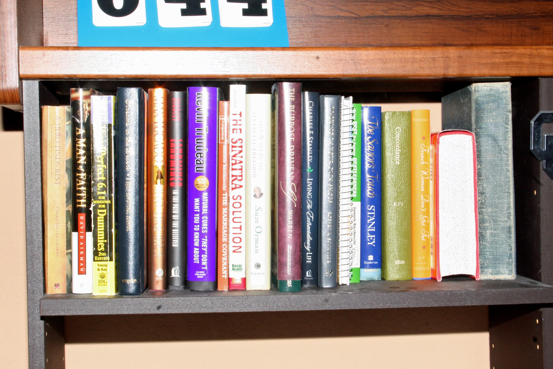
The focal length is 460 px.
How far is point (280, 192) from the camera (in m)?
0.525
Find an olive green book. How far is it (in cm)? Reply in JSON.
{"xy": [397, 196], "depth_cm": 55.9}
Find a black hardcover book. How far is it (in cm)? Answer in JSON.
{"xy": [130, 190], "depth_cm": 51.5}
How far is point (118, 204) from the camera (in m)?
0.517
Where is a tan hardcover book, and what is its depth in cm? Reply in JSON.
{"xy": [157, 188], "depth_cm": 52.7}
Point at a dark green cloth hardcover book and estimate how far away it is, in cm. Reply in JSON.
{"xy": [491, 170], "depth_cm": 56.6}
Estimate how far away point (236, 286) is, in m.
0.538
